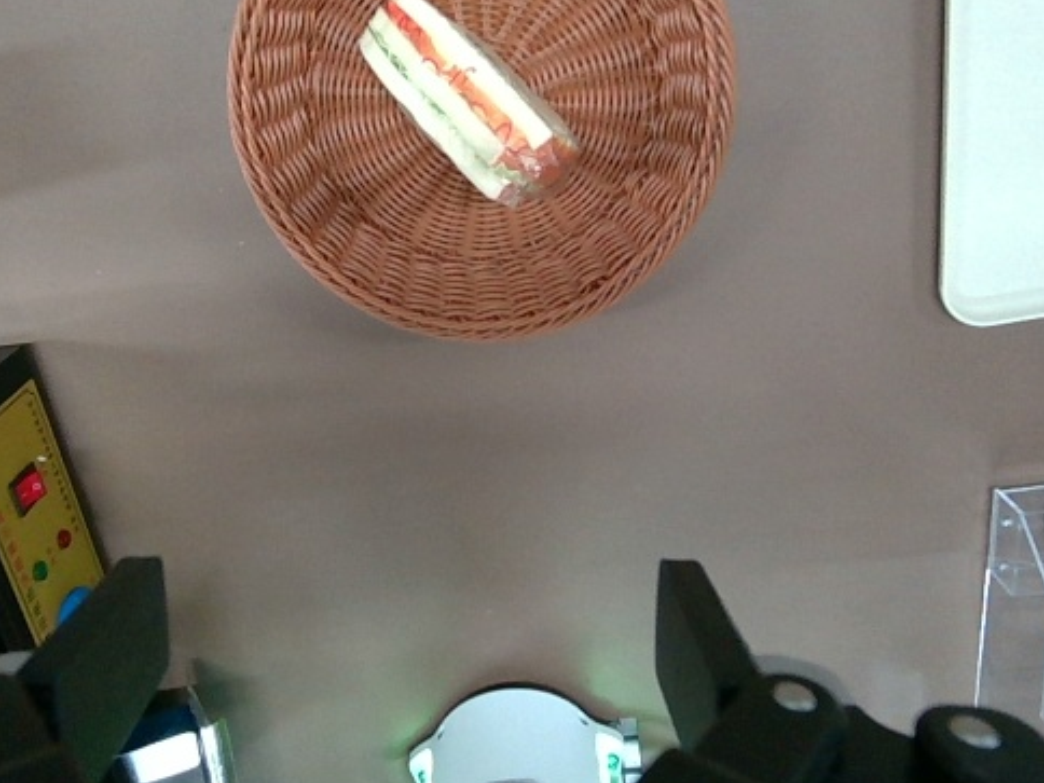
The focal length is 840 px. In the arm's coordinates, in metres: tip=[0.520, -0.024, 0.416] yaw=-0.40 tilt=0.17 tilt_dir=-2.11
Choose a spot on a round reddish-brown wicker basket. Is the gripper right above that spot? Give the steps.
Round reddish-brown wicker basket: pixel (305, 188)
Where the gripper would land: (470, 185)
Offset right in the picture: about -0.102 m
Offset up in the picture: about 0.002 m
Picture right, in the arm's axes = (cos(yaw), sin(yaw)) = (cos(-0.40), sin(-0.40)) = (0.921, -0.389)
Picture up, in the arm's axes = (-sin(yaw), cos(yaw)) = (0.389, 0.921)
Move = offset right * picture right + offset up * picture up = -0.102 * (0.921, -0.389) + 0.002 * (0.389, 0.921) = (-0.093, 0.042) m
New position = tip + move = (0.520, -0.024) + (-0.093, 0.042) = (0.427, 0.018) m
Length of the move = sqrt((-0.093)^2 + 0.042^2) = 0.102 m
Lined up (within 0.02 m)? 0.102 >= 0.02, so no
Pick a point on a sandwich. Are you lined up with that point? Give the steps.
Sandwich: pixel (464, 100)
Where the gripper would land: (470, 185)
Offset right in the picture: about 0.001 m
Offset up in the picture: about 0.061 m
Picture right, in the arm's axes = (cos(yaw), sin(yaw)) = (cos(-0.40), sin(-0.40)) = (0.921, -0.389)
Picture up, in the arm's axes = (-sin(yaw), cos(yaw)) = (0.389, 0.921)
Move = offset right * picture right + offset up * picture up = 0.001 * (0.921, -0.389) + 0.061 * (0.389, 0.921) = (0.025, 0.056) m
New position = tip + move = (0.520, -0.024) + (0.025, 0.056) = (0.545, 0.032) m
Length of the move = sqrt(0.025^2 + 0.056^2) = 0.061 m
Lined up (within 0.02 m)? 0.061 >= 0.02, so no
